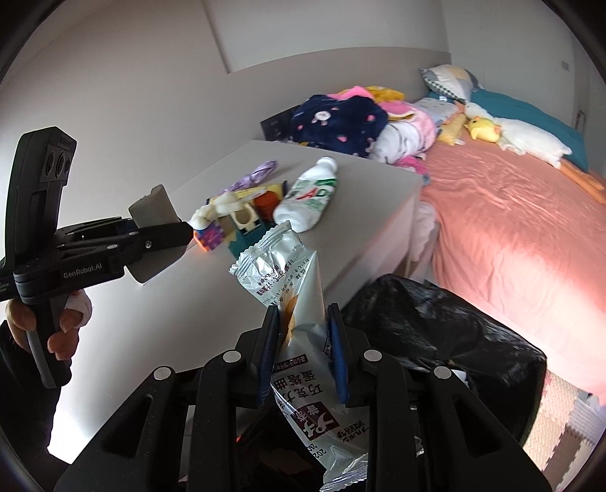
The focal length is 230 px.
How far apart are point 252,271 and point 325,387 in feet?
0.236

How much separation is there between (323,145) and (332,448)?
622 millimetres

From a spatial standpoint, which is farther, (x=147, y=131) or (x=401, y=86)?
(x=401, y=86)

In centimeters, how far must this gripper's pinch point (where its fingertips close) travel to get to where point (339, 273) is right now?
13.0

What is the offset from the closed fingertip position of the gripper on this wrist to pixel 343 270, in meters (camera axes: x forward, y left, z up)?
(0.126, -0.043, 0.019)

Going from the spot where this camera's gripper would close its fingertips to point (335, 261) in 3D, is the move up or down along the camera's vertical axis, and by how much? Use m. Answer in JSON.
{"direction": "up", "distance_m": 0.028}

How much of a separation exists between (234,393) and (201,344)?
0.199m

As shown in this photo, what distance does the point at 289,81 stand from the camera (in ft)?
1.935

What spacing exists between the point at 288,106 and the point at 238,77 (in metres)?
0.204

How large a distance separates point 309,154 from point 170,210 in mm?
357

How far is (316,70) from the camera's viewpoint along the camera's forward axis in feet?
2.051

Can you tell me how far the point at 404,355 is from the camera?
391 mm

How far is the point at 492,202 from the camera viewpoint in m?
0.612

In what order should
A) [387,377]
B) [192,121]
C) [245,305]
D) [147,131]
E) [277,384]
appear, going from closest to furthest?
[387,377] < [277,384] < [245,305] < [147,131] < [192,121]

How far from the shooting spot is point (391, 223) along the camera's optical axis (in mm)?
299

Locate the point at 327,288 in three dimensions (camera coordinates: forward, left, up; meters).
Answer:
(0.245, -0.025, -0.036)

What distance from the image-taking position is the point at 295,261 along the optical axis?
0.122 metres

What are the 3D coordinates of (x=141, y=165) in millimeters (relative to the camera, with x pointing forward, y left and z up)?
(430, 390, 216)

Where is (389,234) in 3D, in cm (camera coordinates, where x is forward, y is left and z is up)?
(31.2, -12.2, 2.9)

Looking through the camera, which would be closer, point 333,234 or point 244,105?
point 333,234

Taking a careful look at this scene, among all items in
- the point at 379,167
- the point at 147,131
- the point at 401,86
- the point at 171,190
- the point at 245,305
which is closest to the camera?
the point at 245,305

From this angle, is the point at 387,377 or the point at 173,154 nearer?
the point at 387,377

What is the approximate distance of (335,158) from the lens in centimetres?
41.4

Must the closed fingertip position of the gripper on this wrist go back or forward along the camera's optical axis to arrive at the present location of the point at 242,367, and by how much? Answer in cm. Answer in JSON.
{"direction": "back", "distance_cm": 5.7}

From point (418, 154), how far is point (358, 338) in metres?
0.931

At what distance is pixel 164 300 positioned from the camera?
28.4 centimetres

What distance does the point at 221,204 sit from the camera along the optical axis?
0.289 m
